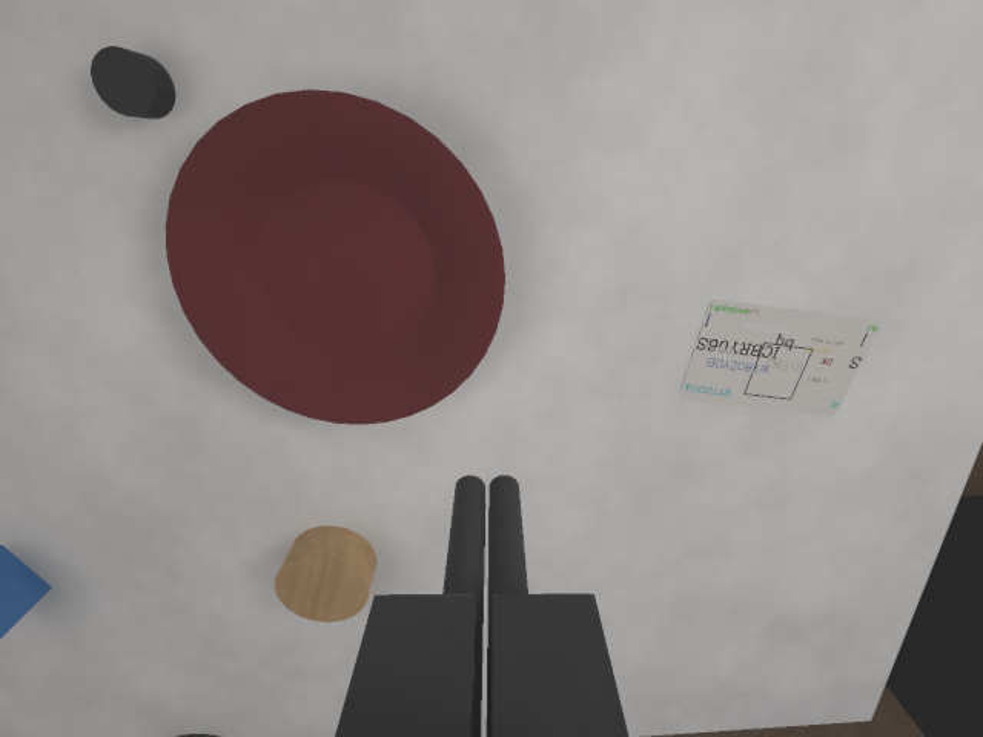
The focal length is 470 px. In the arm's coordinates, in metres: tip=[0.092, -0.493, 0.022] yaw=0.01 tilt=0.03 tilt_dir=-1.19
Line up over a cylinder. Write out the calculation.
Cylinder: pixel (326, 575)
Where the gripper would land: (486, 343)
Offset right in the picture ≈ -0.090 m
Offset up in the picture ≈ -0.129 m
Picture right, in the arm's axes = (cos(yaw), sin(yaw)) = (cos(0.01), sin(0.01)) = (1.000, 0.010)
Picture up, in the arm's axes = (-sin(yaw), cos(yaw)) = (-0.010, 1.000)
Move = offset right × picture right + offset up × picture up = -0.090 × (1.000, 0.010) + (-0.129) × (-0.010, 1.000) = (-0.089, -0.130) m
Target = tip + move = (0.092, -0.493) + (-0.089, -0.130) = (0.003, -0.623) m
Distance to move = √((-0.089)² + (-0.130)²) = 0.158 m
Lined up before moving (within 0.02 m)? 0.158 ≥ 0.02, so no
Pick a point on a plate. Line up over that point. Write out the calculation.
Plate: pixel (335, 257)
Where the gripper would land: (486, 343)
Offset right in the picture ≈ -0.067 m
Offset up in the picture ≈ 0.043 m
Picture right, in the arm's axes = (cos(yaw), sin(yaw)) = (cos(0.01), sin(0.01)) = (1.000, 0.010)
Picture up, in the arm's axes = (-sin(yaw), cos(yaw)) = (-0.010, 1.000)
Move = offset right × picture right + offset up × picture up = -0.067 × (1.000, 0.010) + 0.043 × (-0.010, 1.000) = (-0.067, 0.042) m
Target = tip + move = (0.092, -0.493) + (-0.067, 0.042) = (0.025, -0.451) m
Distance to move = √((-0.067)² + 0.042²) = 0.079 m
Lined up before moving (within 0.02 m)? 0.079 ≥ 0.02, so no
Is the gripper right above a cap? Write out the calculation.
Cap: pixel (132, 83)
Where the gripper would land: (486, 343)
Offset right in the picture ≈ -0.129 m
Offset up in the picture ≈ 0.108 m
Picture right, in the arm's axes = (cos(yaw), sin(yaw)) = (cos(0.01), sin(0.01)) = (1.000, 0.010)
Picture up, in the arm's axes = (-sin(yaw), cos(yaw)) = (-0.010, 1.000)
Move = offset right × picture right + offset up × picture up = -0.129 × (1.000, 0.010) + 0.108 × (-0.010, 1.000) = (-0.130, 0.107) m
Target = tip + move = (0.092, -0.493) + (-0.130, 0.107) = (-0.038, -0.386) m
Distance to move = √((-0.130)² + 0.107²) = 0.168 m
Lined up (within 0.02 m)? 0.168 ≥ 0.02, so no
